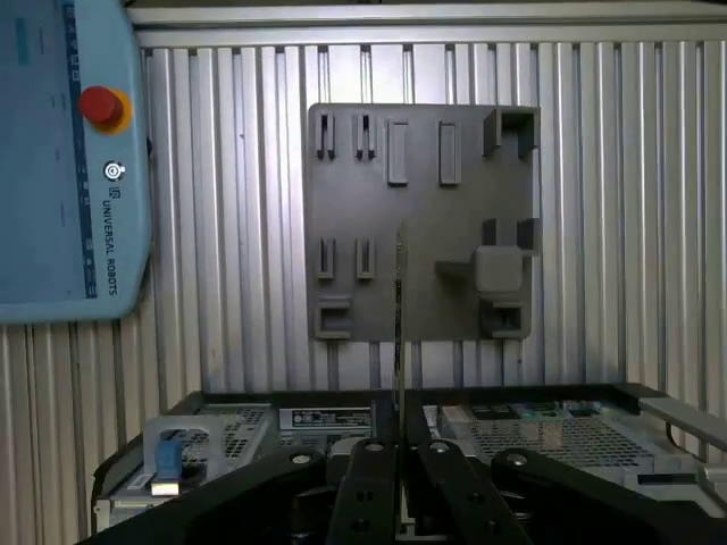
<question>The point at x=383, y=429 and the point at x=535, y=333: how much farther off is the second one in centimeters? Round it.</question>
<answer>Close to 30 cm.</answer>
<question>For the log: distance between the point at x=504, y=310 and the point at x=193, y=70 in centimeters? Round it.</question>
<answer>About 36 cm apart.</answer>
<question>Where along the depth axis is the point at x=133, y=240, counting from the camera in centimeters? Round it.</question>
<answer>Looks like 37 cm.</answer>
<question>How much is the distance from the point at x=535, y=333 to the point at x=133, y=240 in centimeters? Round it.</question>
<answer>Looks like 37 cm.</answer>
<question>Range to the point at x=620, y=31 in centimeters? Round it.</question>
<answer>Approximately 42 cm.</answer>
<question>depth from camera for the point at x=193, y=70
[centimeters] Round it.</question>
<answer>Its depth is about 41 cm.</answer>
